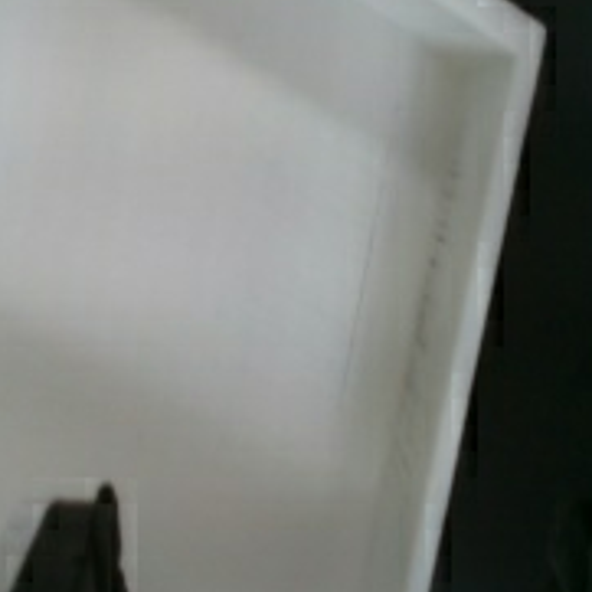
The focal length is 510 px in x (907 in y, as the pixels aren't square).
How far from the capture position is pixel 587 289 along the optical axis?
18.9 cm

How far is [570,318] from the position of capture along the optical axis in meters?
0.190

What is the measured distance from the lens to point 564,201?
0.609 feet

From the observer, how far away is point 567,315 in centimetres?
19.0

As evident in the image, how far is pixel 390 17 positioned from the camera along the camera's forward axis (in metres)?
0.172

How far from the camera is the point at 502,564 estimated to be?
0.649 feet

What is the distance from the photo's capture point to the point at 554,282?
188 millimetres

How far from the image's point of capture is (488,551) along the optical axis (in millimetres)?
197
